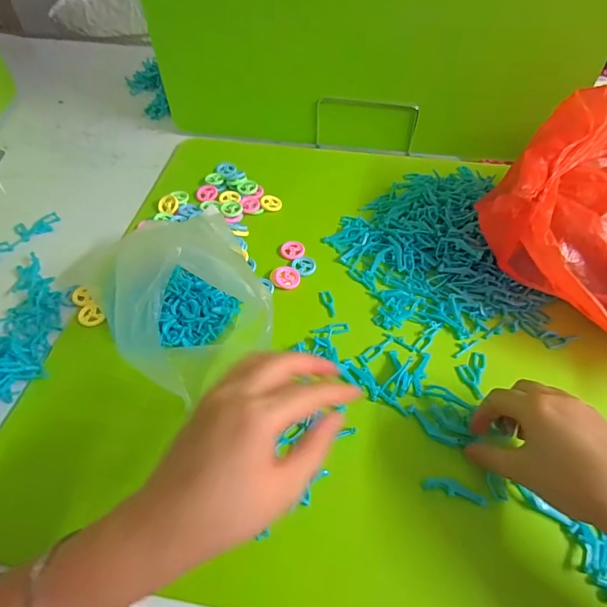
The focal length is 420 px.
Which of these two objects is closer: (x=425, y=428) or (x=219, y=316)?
(x=425, y=428)

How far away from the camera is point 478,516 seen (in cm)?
33.6

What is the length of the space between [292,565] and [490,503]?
167 mm

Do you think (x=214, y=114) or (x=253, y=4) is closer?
(x=253, y=4)

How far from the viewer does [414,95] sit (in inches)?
29.31

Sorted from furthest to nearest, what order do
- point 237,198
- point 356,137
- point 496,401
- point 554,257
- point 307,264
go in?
point 356,137
point 237,198
point 307,264
point 554,257
point 496,401

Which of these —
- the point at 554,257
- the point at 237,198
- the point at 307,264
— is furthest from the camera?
the point at 237,198

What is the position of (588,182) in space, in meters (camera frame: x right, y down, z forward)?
(0.293, -0.124, 0.429)

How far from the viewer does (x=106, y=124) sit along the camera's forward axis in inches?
26.51

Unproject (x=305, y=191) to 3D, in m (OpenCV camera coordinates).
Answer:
(0.003, -0.158, 0.589)

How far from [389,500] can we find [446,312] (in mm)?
206

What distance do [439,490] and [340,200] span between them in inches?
14.98

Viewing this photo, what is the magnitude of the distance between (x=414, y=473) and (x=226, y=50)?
2.027 feet

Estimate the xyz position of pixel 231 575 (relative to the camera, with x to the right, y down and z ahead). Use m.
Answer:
(-0.052, 0.197, 0.303)

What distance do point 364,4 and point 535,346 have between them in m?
0.582

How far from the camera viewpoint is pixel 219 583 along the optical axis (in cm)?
29.8

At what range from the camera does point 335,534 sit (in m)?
0.331

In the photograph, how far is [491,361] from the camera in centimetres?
42.3

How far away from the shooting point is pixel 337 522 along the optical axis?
336 mm

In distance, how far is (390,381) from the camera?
400mm

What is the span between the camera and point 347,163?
2.054ft

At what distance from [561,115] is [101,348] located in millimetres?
532
